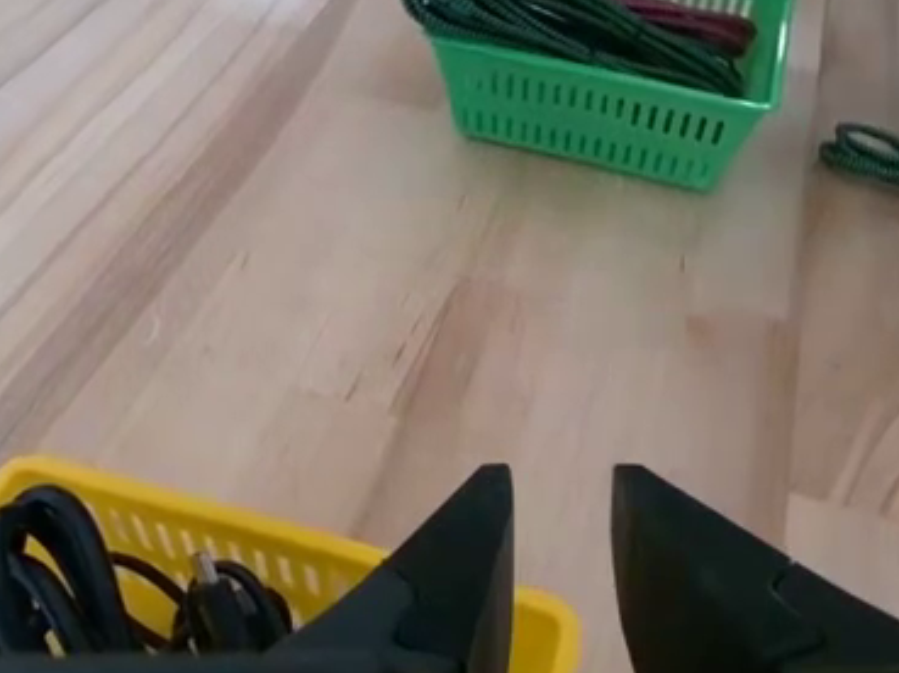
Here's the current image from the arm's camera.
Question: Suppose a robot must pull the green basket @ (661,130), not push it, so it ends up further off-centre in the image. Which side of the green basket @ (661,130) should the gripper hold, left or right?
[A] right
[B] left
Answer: A

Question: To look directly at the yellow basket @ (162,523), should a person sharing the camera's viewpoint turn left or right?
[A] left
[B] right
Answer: A

